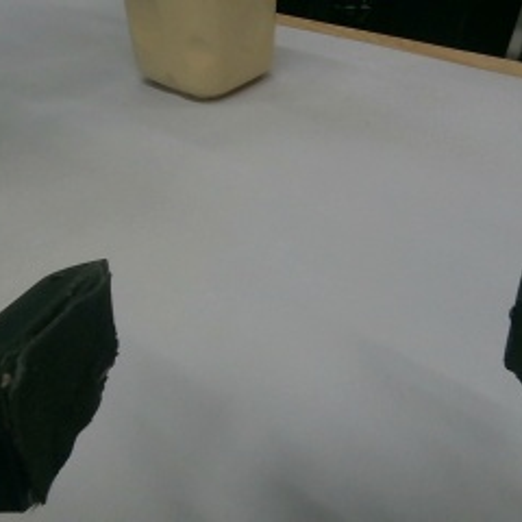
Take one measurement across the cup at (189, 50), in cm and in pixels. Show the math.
Physical size: about 9.7 cm
Edges: (133, 50), (272, 50)
Size in the image = 272 - 133 = 139 px
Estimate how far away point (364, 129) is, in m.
0.295
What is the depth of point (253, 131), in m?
0.291
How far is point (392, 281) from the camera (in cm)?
19.7
